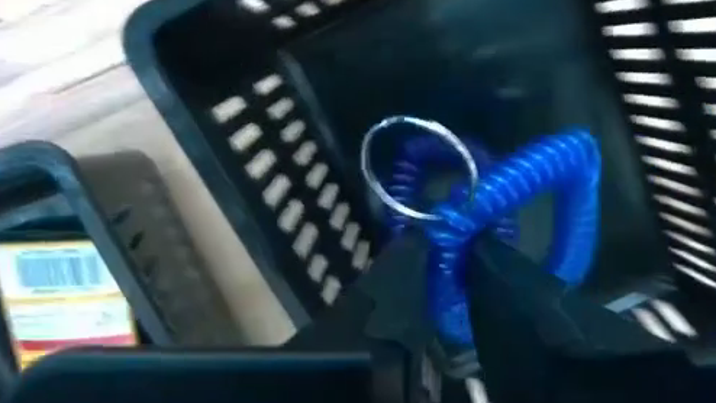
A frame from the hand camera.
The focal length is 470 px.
am i left of the blue coil located at [555, 165]
Answer: yep
How far does the blue coil located at [555, 165] lie from the point of view of this shot?
Answer: The depth of the blue coil located at [555, 165] is 10.1 cm.
